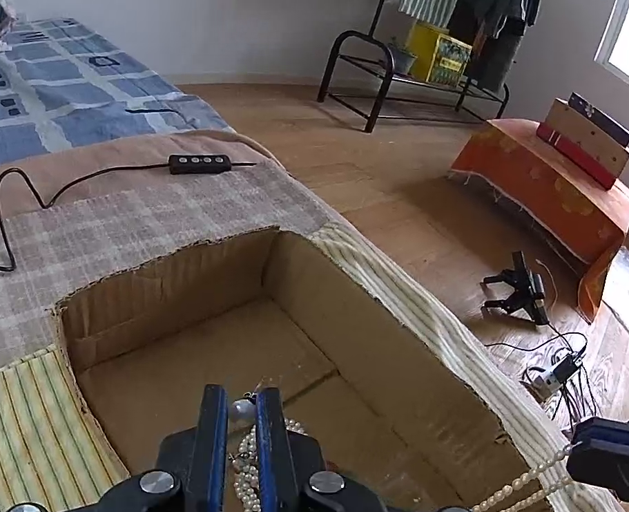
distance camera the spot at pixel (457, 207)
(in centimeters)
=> 142.6 cm
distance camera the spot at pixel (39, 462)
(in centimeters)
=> 16.8 cm
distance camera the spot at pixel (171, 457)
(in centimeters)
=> 8.1 cm
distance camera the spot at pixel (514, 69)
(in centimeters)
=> 261.7 cm
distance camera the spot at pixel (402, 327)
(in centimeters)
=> 25.0 cm
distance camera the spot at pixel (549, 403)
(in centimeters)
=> 80.2 cm
